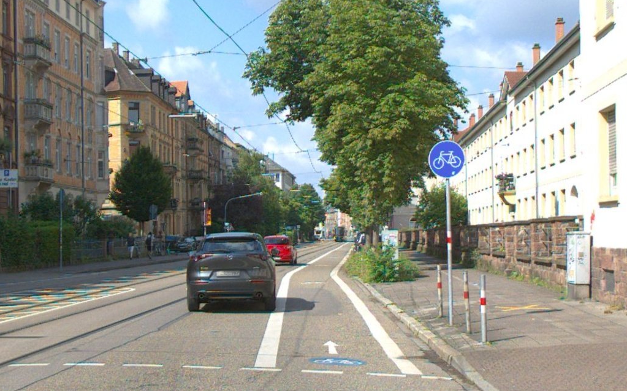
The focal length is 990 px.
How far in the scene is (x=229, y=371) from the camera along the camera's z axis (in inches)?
431

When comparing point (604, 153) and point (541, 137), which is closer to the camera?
point (604, 153)

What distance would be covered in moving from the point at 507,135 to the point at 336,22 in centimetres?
3589

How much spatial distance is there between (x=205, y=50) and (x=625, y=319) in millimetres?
12918

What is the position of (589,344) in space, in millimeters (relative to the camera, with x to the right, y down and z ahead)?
(3407, 1755, 12304)

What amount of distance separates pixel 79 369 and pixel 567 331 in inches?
263

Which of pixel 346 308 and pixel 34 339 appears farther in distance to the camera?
pixel 346 308

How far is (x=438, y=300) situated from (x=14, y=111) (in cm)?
4634

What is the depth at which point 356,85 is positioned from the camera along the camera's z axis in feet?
121

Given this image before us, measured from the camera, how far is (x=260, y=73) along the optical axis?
46.5 meters

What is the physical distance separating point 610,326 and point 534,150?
4723 cm

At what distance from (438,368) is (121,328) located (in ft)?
20.5

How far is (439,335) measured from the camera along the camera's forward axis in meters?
14.6

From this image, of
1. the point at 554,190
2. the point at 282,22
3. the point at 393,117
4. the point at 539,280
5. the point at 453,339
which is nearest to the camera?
the point at 453,339

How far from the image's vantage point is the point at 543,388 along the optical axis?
9.89 meters

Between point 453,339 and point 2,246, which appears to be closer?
point 453,339

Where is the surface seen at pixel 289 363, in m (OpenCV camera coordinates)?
(-0.28, 1.91, 11.75)

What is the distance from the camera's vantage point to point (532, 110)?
204 ft

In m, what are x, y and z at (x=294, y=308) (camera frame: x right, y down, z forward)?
(-0.38, 2.15, 19.65)

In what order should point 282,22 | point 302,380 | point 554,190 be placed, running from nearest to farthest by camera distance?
point 302,380 < point 282,22 < point 554,190

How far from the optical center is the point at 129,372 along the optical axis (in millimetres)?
10783

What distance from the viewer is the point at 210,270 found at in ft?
62.0

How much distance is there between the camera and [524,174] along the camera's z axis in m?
64.2
